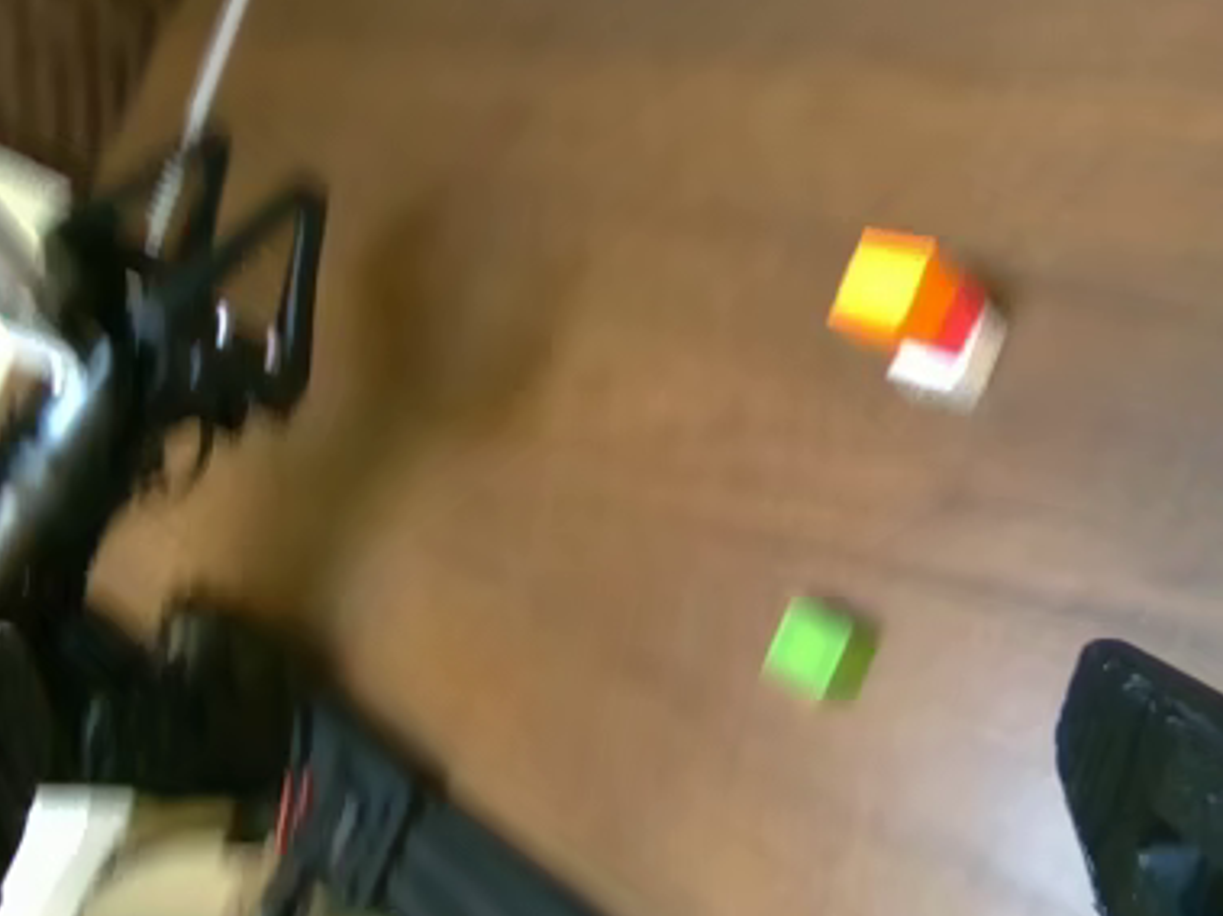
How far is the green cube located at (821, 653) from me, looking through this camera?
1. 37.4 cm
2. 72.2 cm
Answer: 1.
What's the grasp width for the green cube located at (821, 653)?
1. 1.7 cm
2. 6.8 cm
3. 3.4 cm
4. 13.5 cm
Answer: 3.
